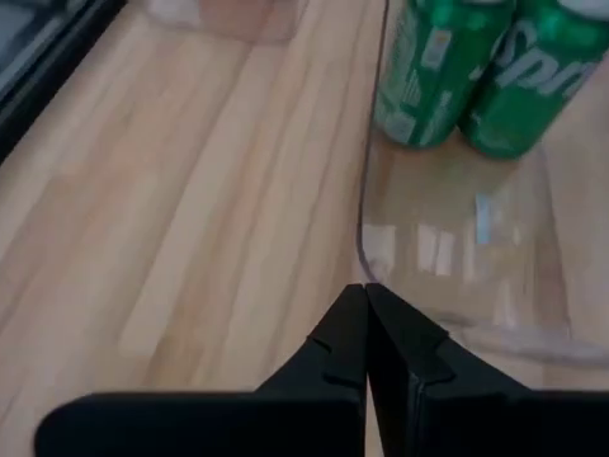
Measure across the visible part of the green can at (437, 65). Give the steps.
Actual size ≈ 6.0 cm
Edges: (391, 52), (479, 78)
Apparent size = √((479 − 391)² + (78 − 52)²) = 92 px
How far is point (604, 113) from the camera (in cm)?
37.3
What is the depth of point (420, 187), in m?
0.32
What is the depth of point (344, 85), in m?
0.36
